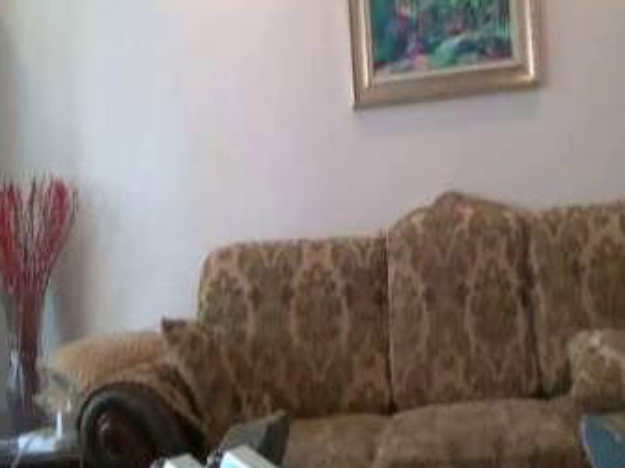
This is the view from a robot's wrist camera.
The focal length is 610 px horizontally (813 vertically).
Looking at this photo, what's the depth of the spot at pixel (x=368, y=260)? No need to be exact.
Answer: 92 inches
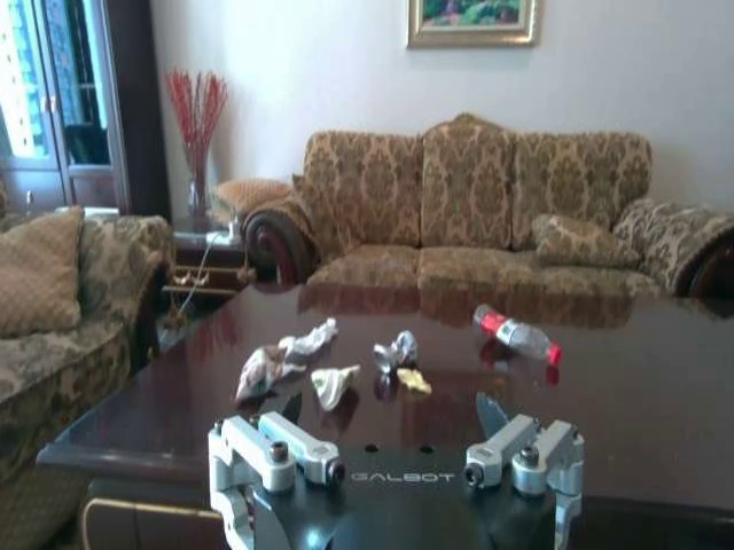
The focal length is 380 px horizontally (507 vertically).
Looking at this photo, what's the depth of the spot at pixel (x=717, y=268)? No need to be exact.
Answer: 61 inches
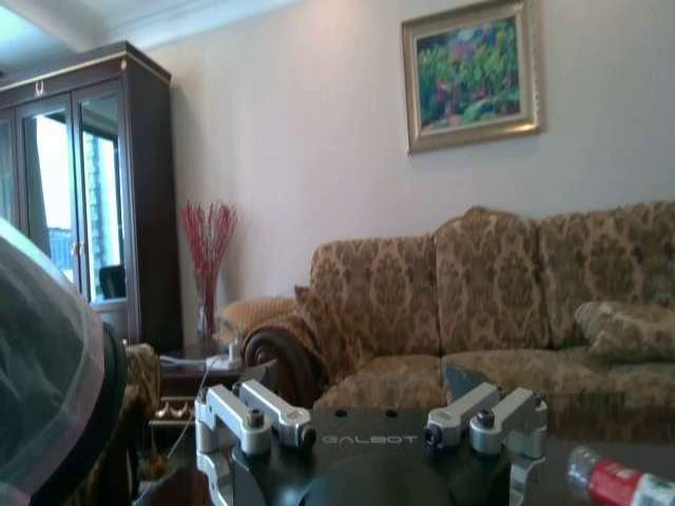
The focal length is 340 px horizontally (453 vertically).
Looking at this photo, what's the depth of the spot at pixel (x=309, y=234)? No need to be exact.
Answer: 94 inches
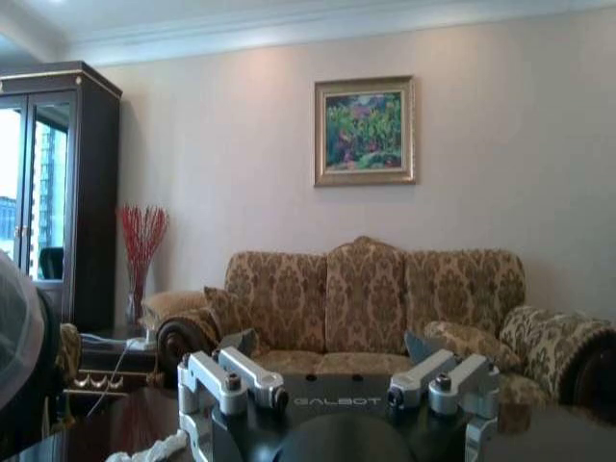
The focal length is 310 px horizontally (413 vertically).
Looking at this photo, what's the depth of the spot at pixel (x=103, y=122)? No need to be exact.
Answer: 104 inches
